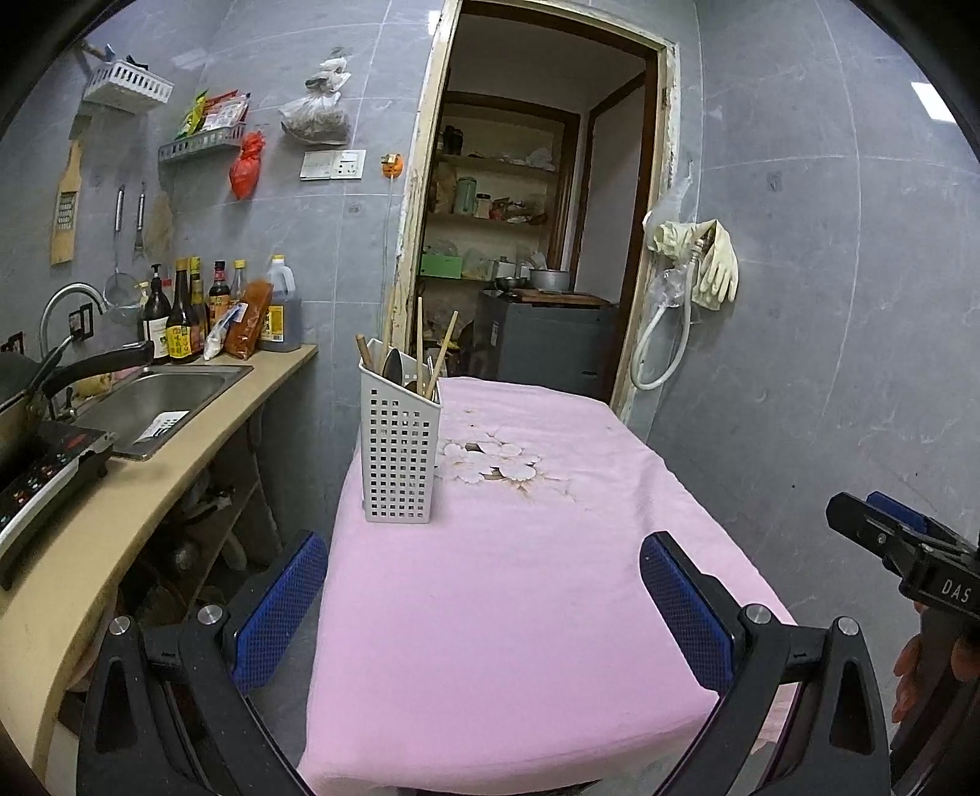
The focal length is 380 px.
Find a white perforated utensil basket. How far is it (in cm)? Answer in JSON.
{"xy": [399, 424], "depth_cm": 33.5}
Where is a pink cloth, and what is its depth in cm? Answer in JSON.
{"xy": [495, 648], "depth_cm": 26.1}
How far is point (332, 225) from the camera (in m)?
0.828
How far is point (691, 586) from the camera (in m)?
0.078
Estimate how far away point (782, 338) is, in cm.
64.3
